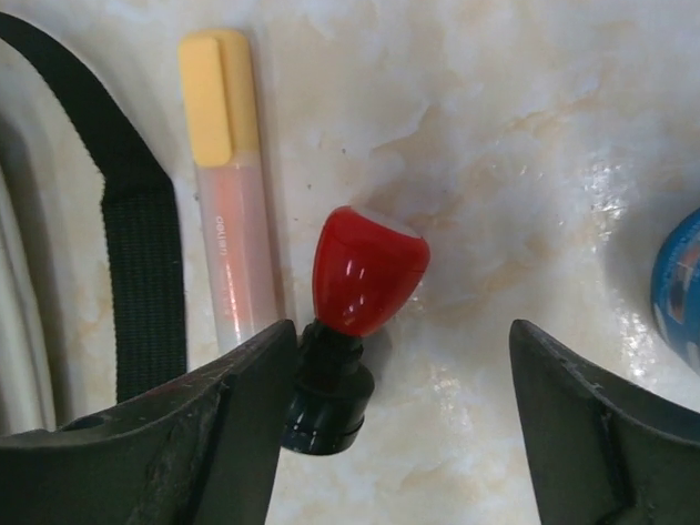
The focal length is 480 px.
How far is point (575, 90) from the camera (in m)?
0.154
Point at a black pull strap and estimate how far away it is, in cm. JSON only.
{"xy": [140, 209], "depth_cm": 17.8}
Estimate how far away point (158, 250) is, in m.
0.185
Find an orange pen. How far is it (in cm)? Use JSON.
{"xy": [214, 61], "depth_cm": 15.6}
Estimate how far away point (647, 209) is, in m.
0.157
